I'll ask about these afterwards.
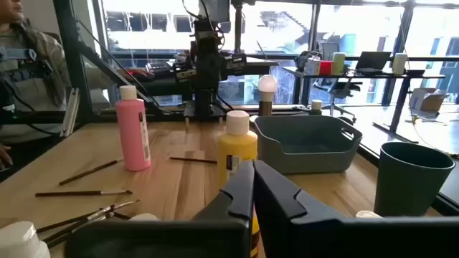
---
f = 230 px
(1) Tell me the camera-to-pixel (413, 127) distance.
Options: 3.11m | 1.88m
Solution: 3.11m
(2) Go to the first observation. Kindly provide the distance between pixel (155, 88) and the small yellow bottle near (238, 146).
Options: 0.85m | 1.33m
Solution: 0.85m
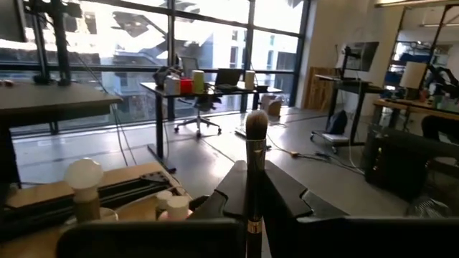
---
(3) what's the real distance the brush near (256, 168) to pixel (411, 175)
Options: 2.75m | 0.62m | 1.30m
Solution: 2.75m
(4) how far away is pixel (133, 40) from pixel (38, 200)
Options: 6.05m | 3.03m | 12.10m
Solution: 3.03m
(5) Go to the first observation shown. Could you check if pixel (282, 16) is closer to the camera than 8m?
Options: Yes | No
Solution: Yes
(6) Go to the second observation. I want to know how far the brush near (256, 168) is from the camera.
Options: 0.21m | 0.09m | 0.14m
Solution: 0.09m
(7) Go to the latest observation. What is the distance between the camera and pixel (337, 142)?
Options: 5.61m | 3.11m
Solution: 3.11m
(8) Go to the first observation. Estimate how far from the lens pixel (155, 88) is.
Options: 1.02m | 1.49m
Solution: 1.02m
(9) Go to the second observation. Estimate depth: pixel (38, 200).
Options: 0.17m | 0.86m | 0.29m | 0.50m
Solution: 0.50m
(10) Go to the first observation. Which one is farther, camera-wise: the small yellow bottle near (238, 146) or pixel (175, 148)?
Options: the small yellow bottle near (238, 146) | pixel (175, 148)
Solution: pixel (175, 148)
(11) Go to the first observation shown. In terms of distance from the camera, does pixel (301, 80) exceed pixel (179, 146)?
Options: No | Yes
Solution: Yes
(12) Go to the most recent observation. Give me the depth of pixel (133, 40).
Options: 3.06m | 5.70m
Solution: 3.06m
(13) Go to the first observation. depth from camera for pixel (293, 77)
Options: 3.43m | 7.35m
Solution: 3.43m
